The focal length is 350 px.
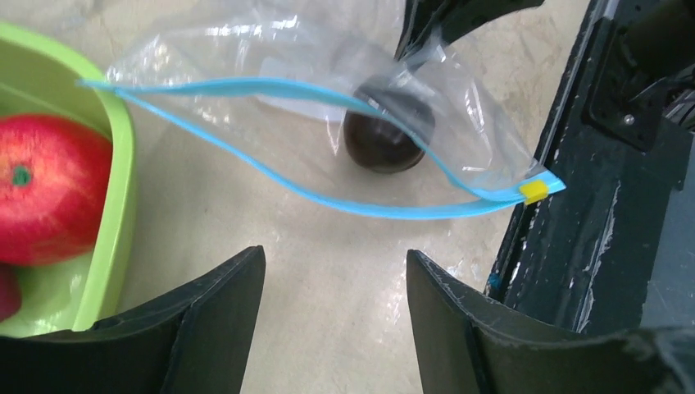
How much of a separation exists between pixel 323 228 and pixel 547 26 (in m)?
0.30

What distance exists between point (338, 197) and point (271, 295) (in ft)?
0.27

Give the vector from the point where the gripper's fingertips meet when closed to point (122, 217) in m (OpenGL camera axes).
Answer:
(-0.094, 0.016, -0.006)

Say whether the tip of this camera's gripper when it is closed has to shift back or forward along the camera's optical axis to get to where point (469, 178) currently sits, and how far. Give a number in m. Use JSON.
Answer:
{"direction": "forward", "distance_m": 0.067}

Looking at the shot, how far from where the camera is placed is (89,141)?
0.18 meters

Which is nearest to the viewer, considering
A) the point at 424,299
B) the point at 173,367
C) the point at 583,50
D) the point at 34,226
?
the point at 173,367

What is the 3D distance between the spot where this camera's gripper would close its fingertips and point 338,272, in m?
0.10

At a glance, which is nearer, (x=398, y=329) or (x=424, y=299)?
(x=424, y=299)

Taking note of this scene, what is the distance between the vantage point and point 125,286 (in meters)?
0.22

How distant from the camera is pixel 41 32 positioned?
241 mm

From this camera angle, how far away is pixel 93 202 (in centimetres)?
16.9

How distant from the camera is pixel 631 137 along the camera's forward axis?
1.040 ft

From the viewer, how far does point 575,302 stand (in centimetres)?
27.3

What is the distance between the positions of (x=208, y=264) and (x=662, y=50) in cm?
41.1

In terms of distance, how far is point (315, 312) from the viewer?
0.24 meters

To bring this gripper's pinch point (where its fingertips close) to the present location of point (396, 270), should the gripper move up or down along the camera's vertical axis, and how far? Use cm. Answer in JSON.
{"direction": "down", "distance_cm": 2.7}

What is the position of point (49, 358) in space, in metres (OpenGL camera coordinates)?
(-0.037, -0.020, -0.043)

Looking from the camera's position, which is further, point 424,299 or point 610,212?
point 610,212

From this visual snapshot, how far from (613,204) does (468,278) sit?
0.15 m

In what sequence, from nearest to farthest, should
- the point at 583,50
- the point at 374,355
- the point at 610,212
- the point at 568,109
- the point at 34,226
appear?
1. the point at 34,226
2. the point at 374,355
3. the point at 610,212
4. the point at 568,109
5. the point at 583,50

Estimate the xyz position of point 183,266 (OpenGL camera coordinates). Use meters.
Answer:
(-0.109, -0.044, -0.226)

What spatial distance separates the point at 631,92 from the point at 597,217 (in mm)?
131

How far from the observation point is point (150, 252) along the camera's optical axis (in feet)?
0.73

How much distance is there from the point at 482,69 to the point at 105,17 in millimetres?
301

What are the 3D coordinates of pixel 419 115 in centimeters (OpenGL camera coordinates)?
(3.8, 4.7, -20.1)

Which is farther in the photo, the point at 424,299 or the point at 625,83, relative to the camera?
the point at 625,83

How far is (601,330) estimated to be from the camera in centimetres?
26.9
